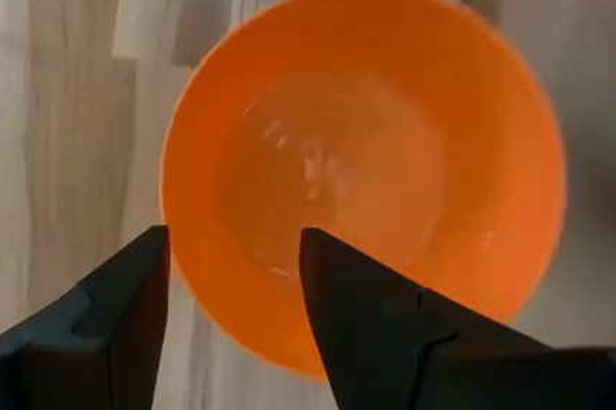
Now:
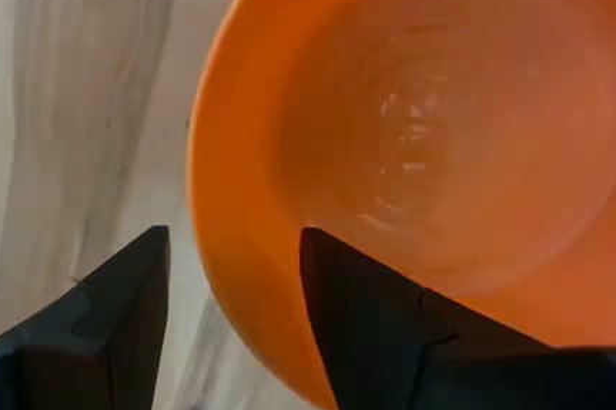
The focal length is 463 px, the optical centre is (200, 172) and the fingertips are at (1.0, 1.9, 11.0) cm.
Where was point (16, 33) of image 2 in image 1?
[25, 154]
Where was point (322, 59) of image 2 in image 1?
[241, 138]
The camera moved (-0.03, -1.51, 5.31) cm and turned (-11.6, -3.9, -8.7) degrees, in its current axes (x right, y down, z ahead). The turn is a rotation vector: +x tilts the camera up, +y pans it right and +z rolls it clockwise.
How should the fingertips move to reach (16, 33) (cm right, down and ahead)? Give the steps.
Match in image 1: (25, 154)
Lens distortion: small
With the camera's turn undone = (25, 154) rotated by (11.6, 3.9, 8.7) degrees = (67, 35)
Parallax in x = 67 - 16 = 51 px
Pixels from centre = 67 - 200 = -133 px
Depth = (focal length * move right - pixels from centre * move ahead) / parallax = (463 * (-0.03) - (-133) * 5.31) / 51 = (-13.89 - (-706.23)) / 51 = 692.34 / 51 = 13.6 cm
Right of the camera = (x - centre x) * depth / focal length = (16 - 200) * 13.6 / 463 = -5.4 cm
Down from the camera = (y - centre y) * depth / focal length = (33 - 172) * 13.6 / 463 = -4.1 cm
Offset = (right, down, depth) - fingertips = (-5.4, -4.1, 13.6) - (1.0, 1.9, 11.0) = (-6.4, -6.0, 2.6) cm
Between the fingers? no
